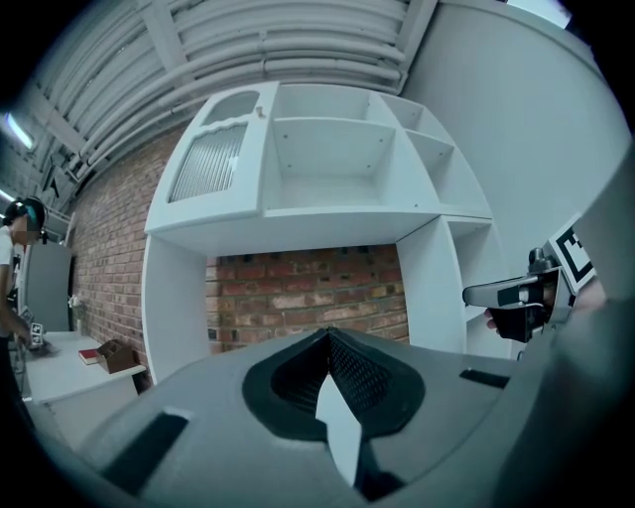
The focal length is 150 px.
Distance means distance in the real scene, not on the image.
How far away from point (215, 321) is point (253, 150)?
22.86 inches

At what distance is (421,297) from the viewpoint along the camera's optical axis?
0.391 m

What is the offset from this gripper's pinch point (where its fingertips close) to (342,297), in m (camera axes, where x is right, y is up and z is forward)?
(0.069, -0.104, 0.421)

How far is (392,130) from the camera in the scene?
1.232 ft

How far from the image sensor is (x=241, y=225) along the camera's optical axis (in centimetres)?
27.6

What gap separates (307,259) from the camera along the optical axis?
1.811 ft

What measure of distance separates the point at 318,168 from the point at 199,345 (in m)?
0.736

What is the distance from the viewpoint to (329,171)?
55.4 centimetres

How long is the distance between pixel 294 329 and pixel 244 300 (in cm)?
21.0

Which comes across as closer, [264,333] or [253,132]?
[253,132]

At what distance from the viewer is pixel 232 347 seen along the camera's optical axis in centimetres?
45.4

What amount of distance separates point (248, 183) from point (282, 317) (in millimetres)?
435

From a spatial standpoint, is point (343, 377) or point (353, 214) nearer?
point (343, 377)

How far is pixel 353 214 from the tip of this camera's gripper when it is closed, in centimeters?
22.4

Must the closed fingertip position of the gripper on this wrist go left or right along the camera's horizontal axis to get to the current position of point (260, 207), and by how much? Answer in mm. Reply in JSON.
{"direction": "left", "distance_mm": 117}

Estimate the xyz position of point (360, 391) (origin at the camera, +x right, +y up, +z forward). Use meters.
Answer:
(0.022, -0.078, 0.066)

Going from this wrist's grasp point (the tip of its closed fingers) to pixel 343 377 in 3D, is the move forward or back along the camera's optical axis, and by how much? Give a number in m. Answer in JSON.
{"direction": "back", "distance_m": 0.030}

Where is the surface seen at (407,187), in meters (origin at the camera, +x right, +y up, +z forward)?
(0.255, 0.200, 0.390)

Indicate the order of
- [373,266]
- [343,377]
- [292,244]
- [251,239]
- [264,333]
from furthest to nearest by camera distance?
[373,266] > [264,333] > [292,244] > [251,239] > [343,377]

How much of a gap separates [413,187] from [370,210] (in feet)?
0.696

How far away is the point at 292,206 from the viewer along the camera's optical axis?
20.76 inches

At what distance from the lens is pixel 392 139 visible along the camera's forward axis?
39.9 centimetres

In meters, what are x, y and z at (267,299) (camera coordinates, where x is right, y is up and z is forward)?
(-0.194, -0.162, 0.509)

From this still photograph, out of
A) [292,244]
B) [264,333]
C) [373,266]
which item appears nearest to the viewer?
[292,244]

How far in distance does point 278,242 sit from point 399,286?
485 mm

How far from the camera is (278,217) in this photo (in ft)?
0.872

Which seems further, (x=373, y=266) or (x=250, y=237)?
(x=373, y=266)
